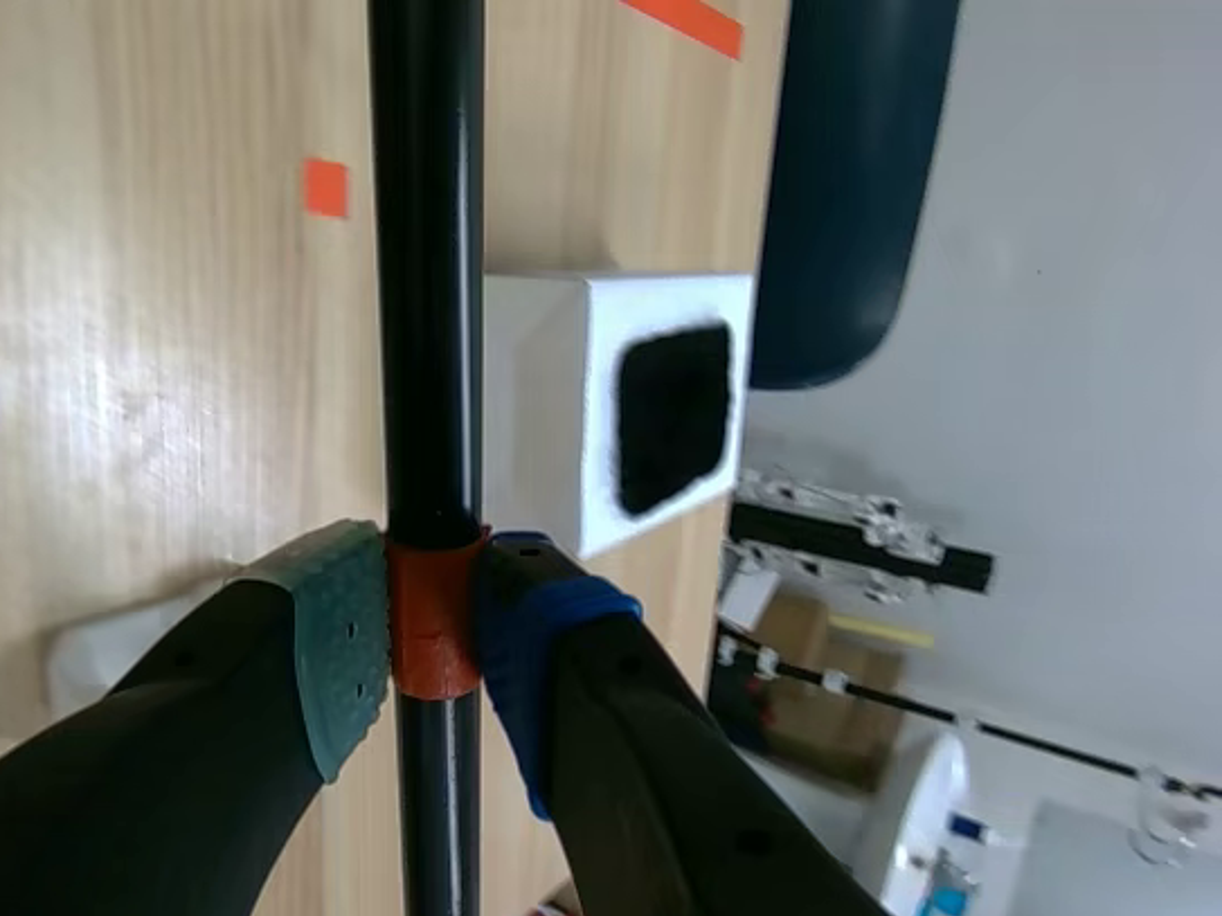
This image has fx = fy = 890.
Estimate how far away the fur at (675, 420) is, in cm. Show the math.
True size ≈ 7.8 cm
Edges: (675, 331), (675, 496)
Size in pixels = 496 - 331 = 165 px
Distance from the camera = focal length * true size / size in pixels = 890 * 7.8 / 165 = 42.1 cm
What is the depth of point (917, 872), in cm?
199.8
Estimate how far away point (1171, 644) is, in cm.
179.1
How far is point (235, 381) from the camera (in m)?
0.308
